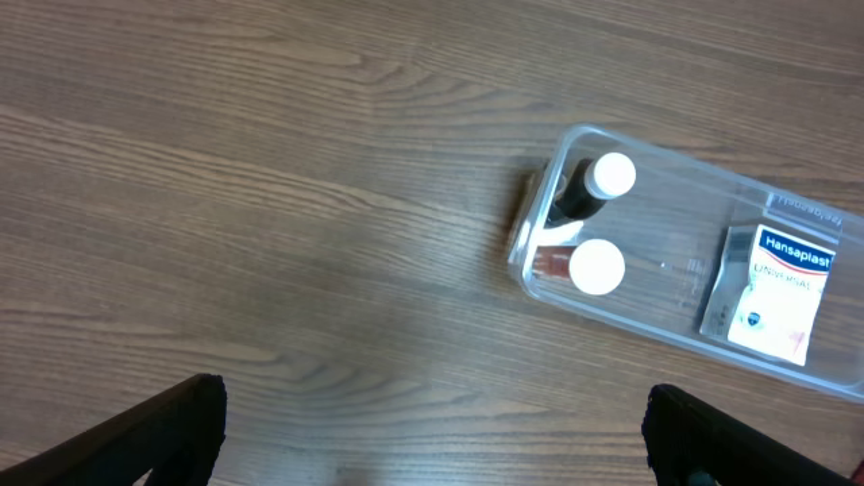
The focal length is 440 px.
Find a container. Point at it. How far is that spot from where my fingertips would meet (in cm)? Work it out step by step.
Where the fingertips would meet: at (429, 399), depth: about 9.5 cm
Container: at (667, 222), depth: about 42.1 cm
Ahead = object depth - fingertip depth = 42.1 - 9.5 = 32.6 cm
Right of the fingertips: about 22.6 cm
Down from the fingertips: about -5.5 cm
Straight-line distance = sqrt(ahead^2 + right^2 + down^2) = sqrt(32.6^2 + 22.6^2 + (-5.5)^2) = 40.0 cm
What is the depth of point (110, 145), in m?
0.39
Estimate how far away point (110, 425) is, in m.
0.07
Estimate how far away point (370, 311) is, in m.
0.40
